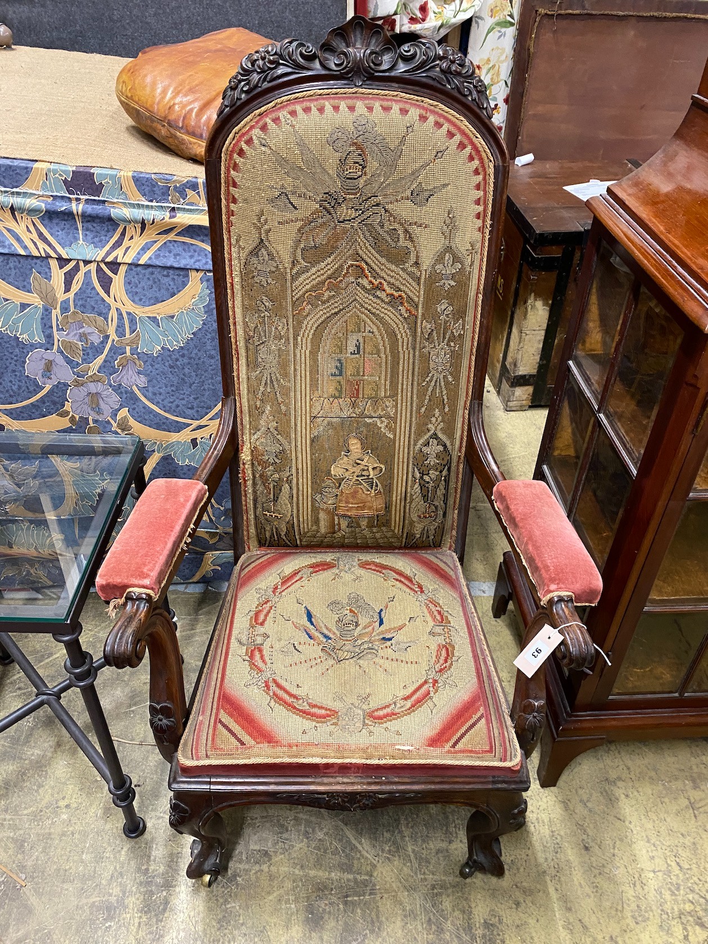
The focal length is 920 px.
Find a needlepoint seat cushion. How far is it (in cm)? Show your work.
Location: (350, 671)
Edge pixels: (206, 668), (498, 677)
Span in the image = sqrt((498 - 206)^2 + (677 - 668)^2) = 292 px
True span: about 46.6 cm
Distance from the camera = focal length * true span / span in the image = 920 * 46.6 / 292 = 146.8 cm
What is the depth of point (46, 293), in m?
1.815
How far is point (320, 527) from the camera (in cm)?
171.1
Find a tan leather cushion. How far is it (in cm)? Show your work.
Location: (183, 87)
Edge pixels: (138, 125), (247, 30)
Span in the image = sqrt((247 - 138)^2 + (125 - 30)^2) = 145 px
True span: about 28.2 cm
Distance from the camera = focal length * true span / span in the image = 920 * 28.2 / 145 = 178.9 cm
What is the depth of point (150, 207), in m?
1.733
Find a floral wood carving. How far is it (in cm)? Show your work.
Location: (358, 63)
Edge pixels: (241, 63), (473, 65)
Span in the image = sqrt((473 - 241)^2 + (65 - 63)^2) = 232 px
True span: about 34.4 cm
Distance from the camera = focal length * true span / span in the image = 920 * 34.4 / 232 = 136.4 cm
